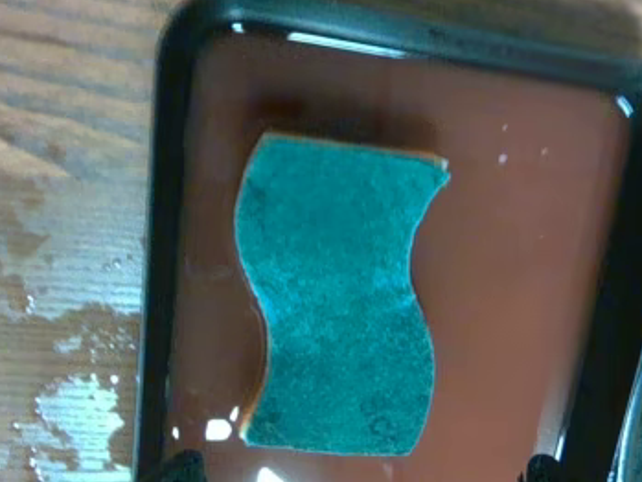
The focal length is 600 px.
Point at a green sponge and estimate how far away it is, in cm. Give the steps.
Position in the image: (333, 199)
Edges: (323, 450), (345, 144)
Size in pixels = √((345 − 323)² + (450 − 144)²) = 307 px
Actual size ≈ 11.4 cm
Depth = focal length × actual size / size in pixels = 600 × 11.4 / 307 = 22.3 cm
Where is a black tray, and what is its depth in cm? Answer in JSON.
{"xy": [236, 6], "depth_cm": 19.1}
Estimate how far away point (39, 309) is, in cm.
23.0
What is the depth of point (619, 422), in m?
0.245
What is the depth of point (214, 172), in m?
0.221
